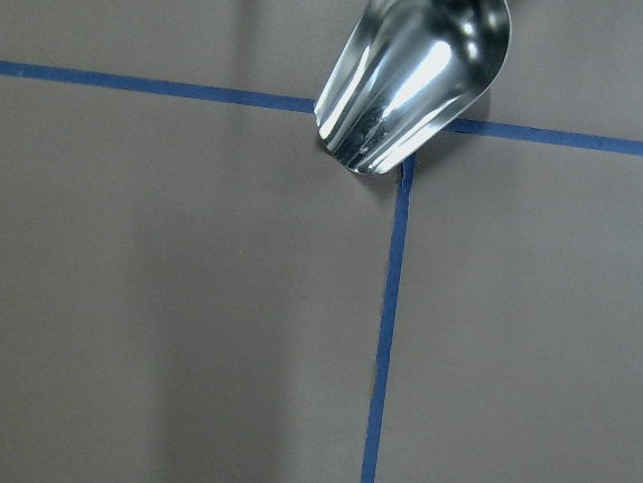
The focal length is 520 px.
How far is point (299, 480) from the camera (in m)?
0.376
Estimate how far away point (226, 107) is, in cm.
37.4
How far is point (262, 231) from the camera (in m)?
0.374
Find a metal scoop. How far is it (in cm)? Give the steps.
Location: (419, 58)
Opposite edges: (347, 43), (468, 106)
Apparent size = sqrt((468 - 347)^2 + (106 - 43)^2) = 136 px
True size: about 9.0 cm
Distance = focal length * true size / apparent size = 520 * 9.0 / 136 = 34.4 cm
